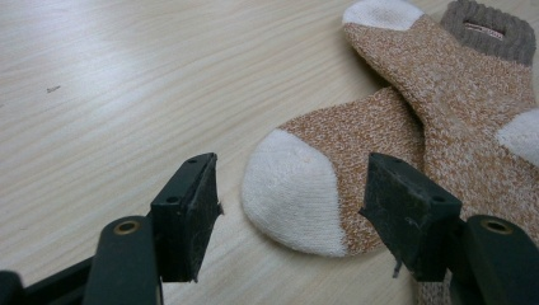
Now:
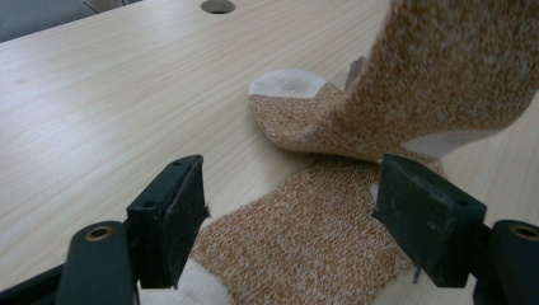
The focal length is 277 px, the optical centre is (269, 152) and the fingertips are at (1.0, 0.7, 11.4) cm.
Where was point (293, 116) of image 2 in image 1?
[393, 43]
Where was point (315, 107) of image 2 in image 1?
[415, 38]
